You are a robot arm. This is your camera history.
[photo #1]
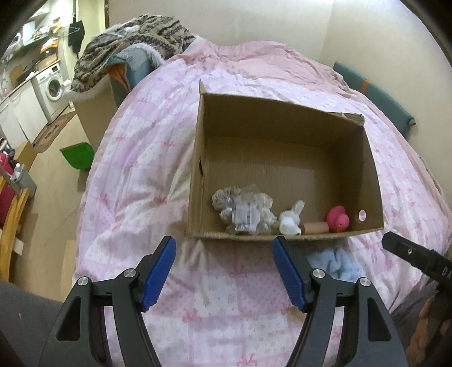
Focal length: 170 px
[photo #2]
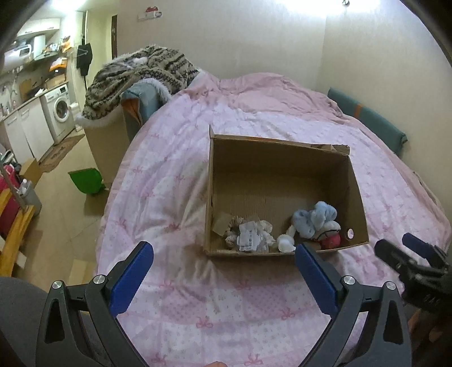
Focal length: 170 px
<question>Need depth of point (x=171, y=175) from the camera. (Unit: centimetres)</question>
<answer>around 40.8 cm</answer>
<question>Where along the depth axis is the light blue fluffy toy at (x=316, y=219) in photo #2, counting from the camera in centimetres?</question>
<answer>around 27.0 cm</answer>
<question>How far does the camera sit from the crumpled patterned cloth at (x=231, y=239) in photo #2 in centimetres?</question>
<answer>around 29.5 cm</answer>
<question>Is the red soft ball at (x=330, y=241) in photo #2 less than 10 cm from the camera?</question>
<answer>no</answer>
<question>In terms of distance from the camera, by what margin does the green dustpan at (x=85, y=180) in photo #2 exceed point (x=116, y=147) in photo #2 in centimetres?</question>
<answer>around 15.5 cm</answer>
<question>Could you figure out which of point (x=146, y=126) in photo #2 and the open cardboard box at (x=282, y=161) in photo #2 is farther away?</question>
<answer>point (x=146, y=126) in photo #2</answer>
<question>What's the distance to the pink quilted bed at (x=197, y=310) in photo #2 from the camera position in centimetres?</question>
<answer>around 21.6 cm</answer>
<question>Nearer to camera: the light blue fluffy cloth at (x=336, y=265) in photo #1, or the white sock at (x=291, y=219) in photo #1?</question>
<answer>the light blue fluffy cloth</answer>
